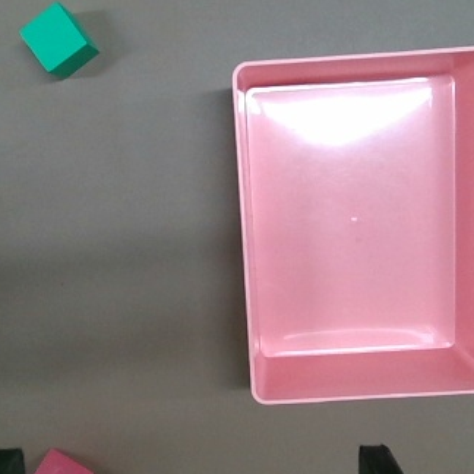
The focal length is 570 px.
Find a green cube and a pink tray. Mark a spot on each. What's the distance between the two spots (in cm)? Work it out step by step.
Green cube: pixel (59, 41), depth ≈ 54.3 cm
Pink tray: pixel (370, 157), depth ≈ 59.9 cm
Difference in the image plane ≈ 33.0 cm
Depth difference = 59.9 − 54.3 = 5.6 cm
Straight-line distance = √(difference in the image plane² + depth difference²) = √(33.0² + 5.6²) = 33.5 cm
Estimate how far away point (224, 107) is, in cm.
59.8
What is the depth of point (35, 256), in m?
0.63
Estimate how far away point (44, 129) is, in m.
0.61
